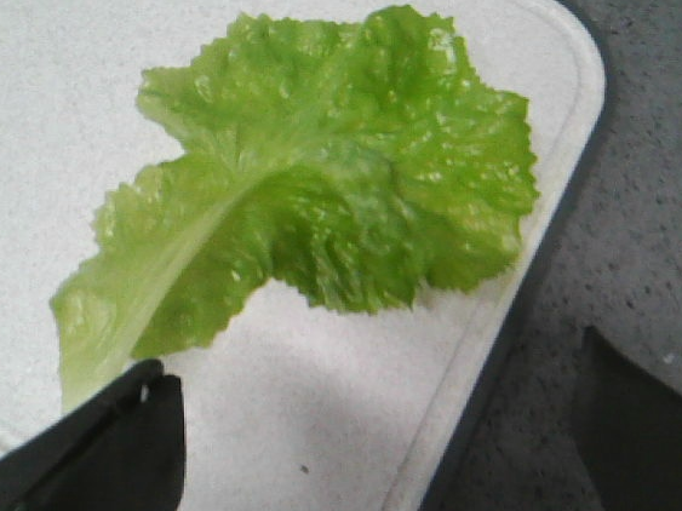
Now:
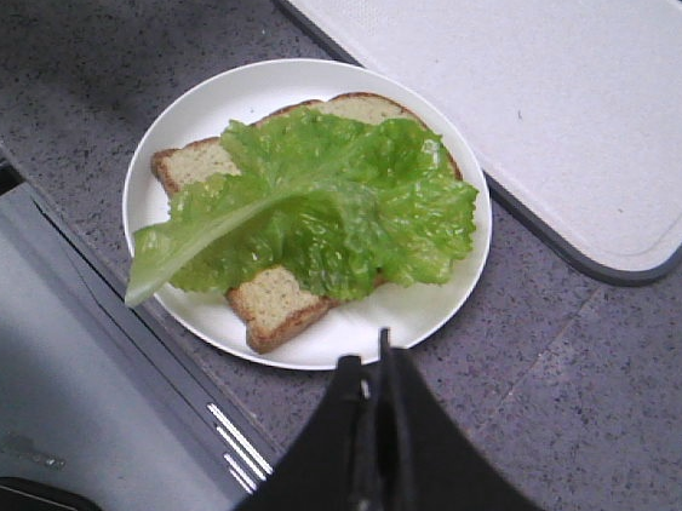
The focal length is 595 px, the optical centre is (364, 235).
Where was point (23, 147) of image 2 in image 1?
out of view
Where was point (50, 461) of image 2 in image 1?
out of view
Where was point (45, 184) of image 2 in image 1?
out of view
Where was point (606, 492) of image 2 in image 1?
out of view
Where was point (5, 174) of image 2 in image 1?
out of view
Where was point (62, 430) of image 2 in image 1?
out of view
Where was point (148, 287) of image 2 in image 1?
moved
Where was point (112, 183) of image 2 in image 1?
out of view
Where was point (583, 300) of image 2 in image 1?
out of view
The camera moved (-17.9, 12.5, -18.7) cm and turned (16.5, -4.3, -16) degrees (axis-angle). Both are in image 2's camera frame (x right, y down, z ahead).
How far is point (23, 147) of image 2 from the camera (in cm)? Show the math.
In image 1: out of view, so can't triangulate
Depth: about 31.6 cm
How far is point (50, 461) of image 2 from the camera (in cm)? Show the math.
In image 1: out of view, so can't triangulate
Depth: about 104.8 cm
